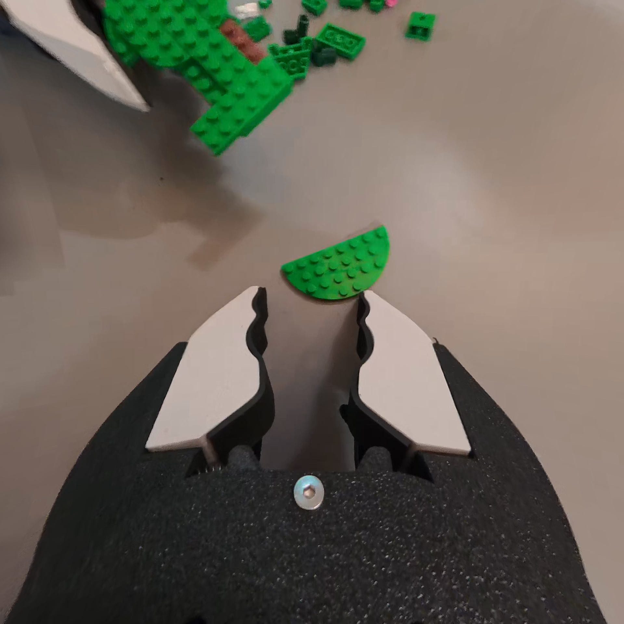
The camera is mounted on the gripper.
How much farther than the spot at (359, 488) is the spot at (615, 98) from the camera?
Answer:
10.5 cm
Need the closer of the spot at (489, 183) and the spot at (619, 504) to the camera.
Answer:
the spot at (619, 504)
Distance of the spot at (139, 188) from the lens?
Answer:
17.7 cm
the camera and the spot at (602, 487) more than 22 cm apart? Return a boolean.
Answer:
false
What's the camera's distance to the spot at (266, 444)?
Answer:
13.6 cm
